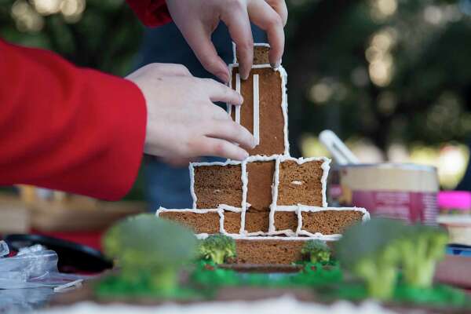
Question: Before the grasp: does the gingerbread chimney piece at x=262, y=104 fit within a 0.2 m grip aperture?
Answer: Yes

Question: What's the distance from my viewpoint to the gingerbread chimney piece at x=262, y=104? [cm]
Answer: ~94.8 cm

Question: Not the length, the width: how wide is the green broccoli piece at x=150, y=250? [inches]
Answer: ~2.5 in

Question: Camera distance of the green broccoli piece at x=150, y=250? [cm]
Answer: ~62.6 cm

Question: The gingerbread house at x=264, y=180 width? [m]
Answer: ~0.221 m

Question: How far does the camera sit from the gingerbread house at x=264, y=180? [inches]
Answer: ~36.4 in

